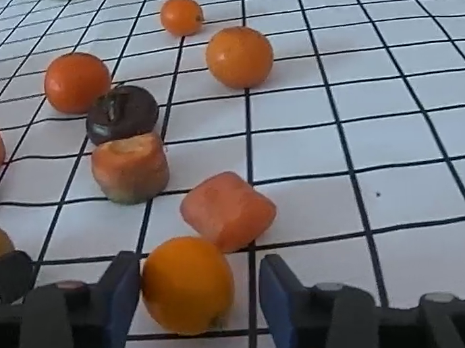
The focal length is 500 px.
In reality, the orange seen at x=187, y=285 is 0.031 m wide.
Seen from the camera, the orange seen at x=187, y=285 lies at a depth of 0.155 m.
